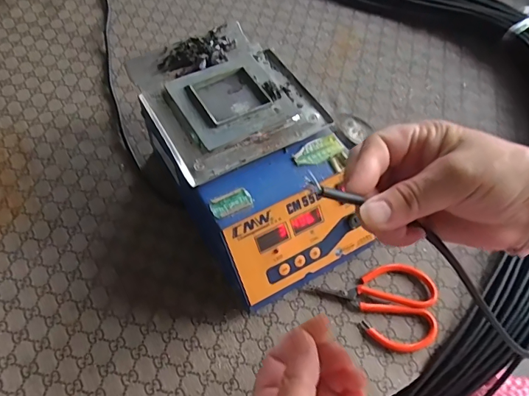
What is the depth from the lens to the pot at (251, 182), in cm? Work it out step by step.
Opposite edges: (162, 49), (334, 267)
Physical size across the line of sight ≈ 27.2 cm
Apparent size = √((334 - 162)² + (267 - 49)²) = 278 px
Focal length ≈ 440 px
Distance = focal length · physical size / apparent size = 440 · 27.2 / 278 = 43.1 cm
